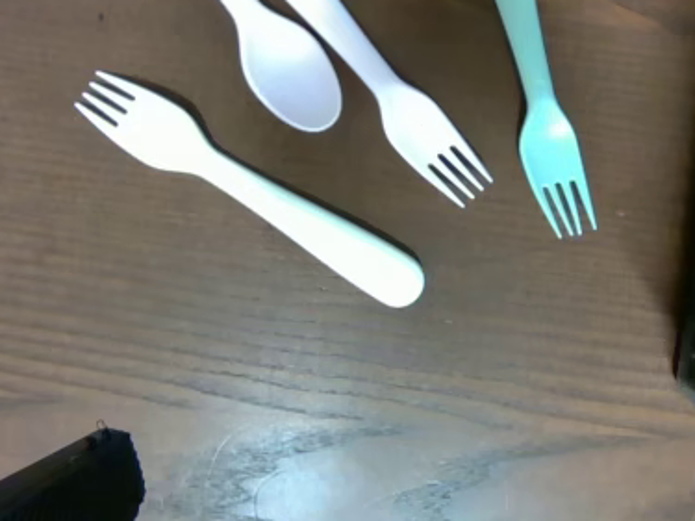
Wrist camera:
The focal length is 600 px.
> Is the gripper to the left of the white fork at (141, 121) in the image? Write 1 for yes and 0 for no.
0
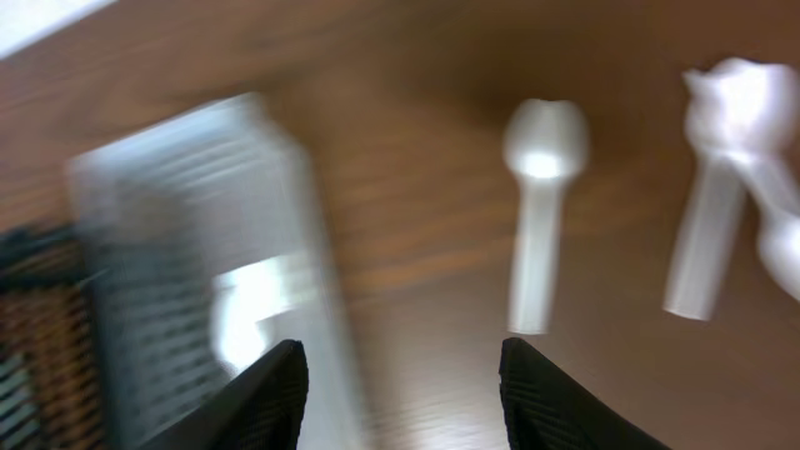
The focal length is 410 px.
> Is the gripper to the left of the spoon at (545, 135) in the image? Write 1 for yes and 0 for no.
1
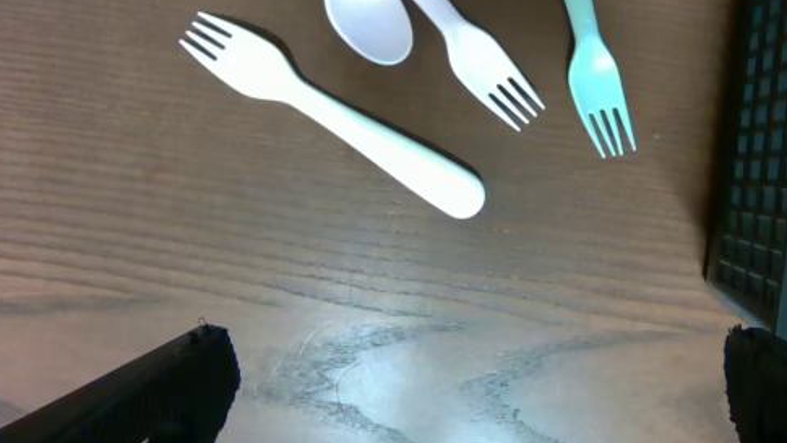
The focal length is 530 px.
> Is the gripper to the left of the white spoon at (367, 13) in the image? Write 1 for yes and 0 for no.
0
